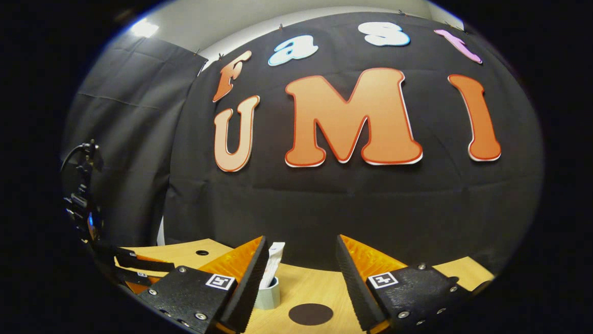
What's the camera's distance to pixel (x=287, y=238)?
18.1 inches.
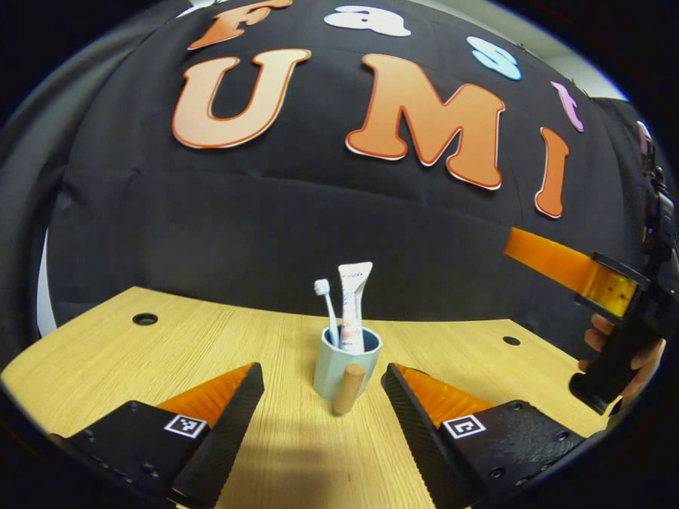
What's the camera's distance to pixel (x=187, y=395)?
3.3 inches.
